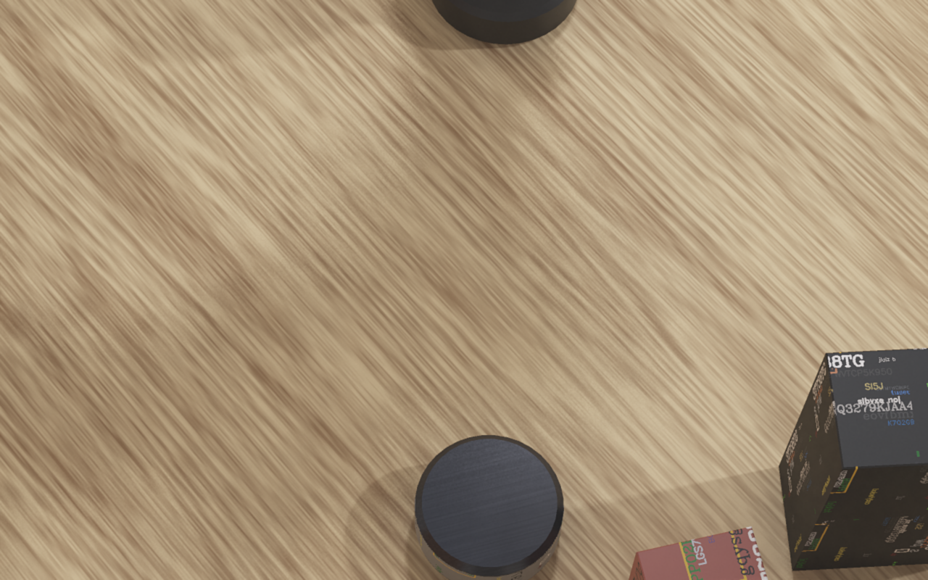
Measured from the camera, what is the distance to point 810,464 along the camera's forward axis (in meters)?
1.199

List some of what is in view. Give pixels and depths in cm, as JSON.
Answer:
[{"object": "can", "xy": [489, 510], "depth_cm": 124.4}]

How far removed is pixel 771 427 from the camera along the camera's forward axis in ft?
4.284

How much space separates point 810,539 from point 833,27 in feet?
1.231

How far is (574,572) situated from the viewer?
4.152 feet

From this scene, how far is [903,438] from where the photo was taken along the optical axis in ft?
3.684

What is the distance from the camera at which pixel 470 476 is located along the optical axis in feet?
4.108

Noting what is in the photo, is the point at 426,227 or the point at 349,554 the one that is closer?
the point at 349,554

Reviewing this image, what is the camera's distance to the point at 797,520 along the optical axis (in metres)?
1.245

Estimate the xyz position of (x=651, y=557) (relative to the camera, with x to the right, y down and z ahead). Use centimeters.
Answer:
(10.2, 14.6, 120.1)

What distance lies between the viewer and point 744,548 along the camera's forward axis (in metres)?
1.204

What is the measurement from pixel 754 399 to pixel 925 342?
113mm

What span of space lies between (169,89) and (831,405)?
496 millimetres

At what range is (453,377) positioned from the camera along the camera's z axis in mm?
1316

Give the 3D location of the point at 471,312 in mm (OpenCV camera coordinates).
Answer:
(5, 13, 1335)

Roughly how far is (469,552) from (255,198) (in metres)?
0.277

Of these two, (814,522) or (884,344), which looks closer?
(814,522)

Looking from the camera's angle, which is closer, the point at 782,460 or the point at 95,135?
the point at 782,460
